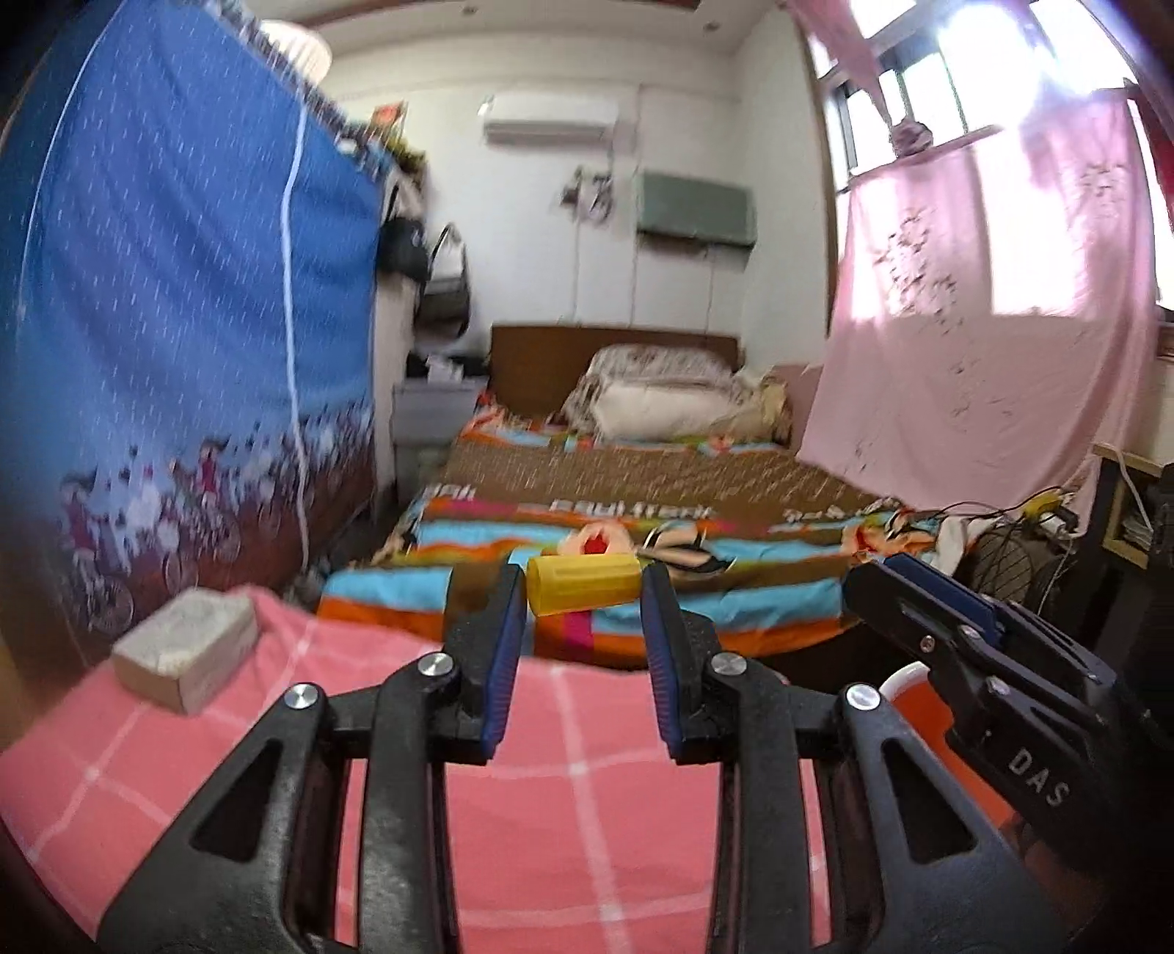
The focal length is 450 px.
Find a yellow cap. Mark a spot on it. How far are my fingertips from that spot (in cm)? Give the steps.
Where the fingertips would meet: at (577, 586), depth ≈ 13.1 cm
Yellow cap: at (593, 581), depth ≈ 11.4 cm
Forward = object depth - fingertip depth = 11.4 - 13.1 = -1.7 cm
Right of the fingertips ≈ 0.4 cm
Down from the fingertips ≈ -0.6 cm
Distance = √(forward² + right² + down²) = √((-1.7)² + 0.4² + (-0.6)²) = 1.8 cm
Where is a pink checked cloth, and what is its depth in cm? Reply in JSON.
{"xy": [580, 839], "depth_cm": 17.0}
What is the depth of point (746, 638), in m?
0.589
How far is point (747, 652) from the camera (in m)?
0.583
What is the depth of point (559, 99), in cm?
203.6
